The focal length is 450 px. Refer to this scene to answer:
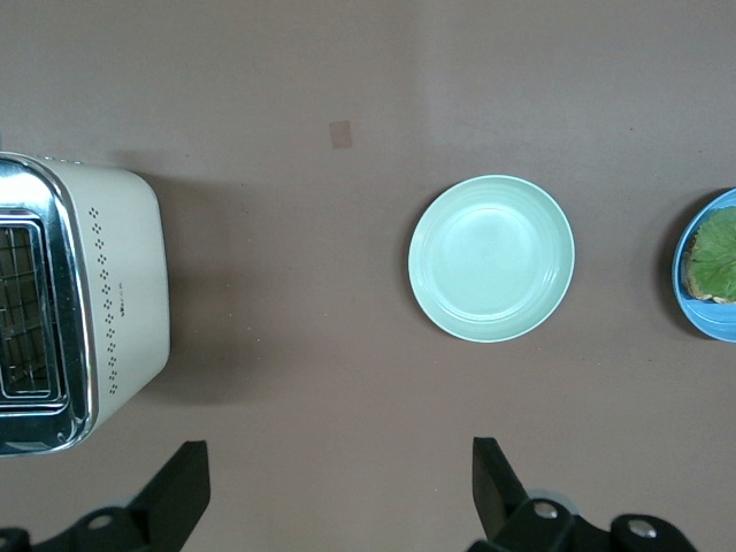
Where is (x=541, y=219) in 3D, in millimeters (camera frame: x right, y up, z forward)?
(202, 74, 529)

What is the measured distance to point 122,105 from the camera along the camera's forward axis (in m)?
0.494

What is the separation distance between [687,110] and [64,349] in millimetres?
696

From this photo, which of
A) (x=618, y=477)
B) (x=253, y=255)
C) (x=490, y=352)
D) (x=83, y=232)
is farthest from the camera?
(x=618, y=477)

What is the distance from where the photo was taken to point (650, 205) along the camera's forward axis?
21.44 inches

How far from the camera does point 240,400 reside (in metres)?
0.563

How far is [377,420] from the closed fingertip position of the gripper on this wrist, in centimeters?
43.0

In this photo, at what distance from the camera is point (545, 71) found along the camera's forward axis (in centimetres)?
51.1

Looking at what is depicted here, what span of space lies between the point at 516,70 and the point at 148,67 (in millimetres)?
414

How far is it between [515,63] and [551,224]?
0.190 meters

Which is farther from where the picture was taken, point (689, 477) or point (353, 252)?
point (689, 477)

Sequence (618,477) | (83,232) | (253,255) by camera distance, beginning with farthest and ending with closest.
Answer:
(618,477) > (253,255) > (83,232)

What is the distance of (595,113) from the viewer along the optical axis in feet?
1.712

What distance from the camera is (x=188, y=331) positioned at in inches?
21.40

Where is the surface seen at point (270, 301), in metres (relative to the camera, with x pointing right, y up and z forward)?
(-0.123, -0.025, 0.542)

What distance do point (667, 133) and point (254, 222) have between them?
50.4cm

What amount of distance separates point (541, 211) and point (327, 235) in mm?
255

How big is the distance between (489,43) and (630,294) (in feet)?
1.162

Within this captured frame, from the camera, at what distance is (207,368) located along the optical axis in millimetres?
553

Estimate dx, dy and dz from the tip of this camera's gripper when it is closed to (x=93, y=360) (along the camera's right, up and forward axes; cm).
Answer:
(-22.2, -0.4, 20.5)

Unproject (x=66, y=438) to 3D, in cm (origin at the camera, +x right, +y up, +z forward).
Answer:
(-25.6, -13.2, 37.0)

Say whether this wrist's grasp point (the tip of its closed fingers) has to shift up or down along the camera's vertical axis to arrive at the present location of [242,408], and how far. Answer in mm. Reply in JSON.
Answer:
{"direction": "down", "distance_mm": 100}

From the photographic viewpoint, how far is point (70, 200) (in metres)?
0.346

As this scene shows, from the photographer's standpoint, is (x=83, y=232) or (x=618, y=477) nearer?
(x=83, y=232)

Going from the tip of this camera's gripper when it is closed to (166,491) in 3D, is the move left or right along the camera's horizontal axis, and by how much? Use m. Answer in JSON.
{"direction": "left", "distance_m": 0.045}

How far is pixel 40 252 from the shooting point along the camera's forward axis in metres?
0.341

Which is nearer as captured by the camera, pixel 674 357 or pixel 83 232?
pixel 83 232
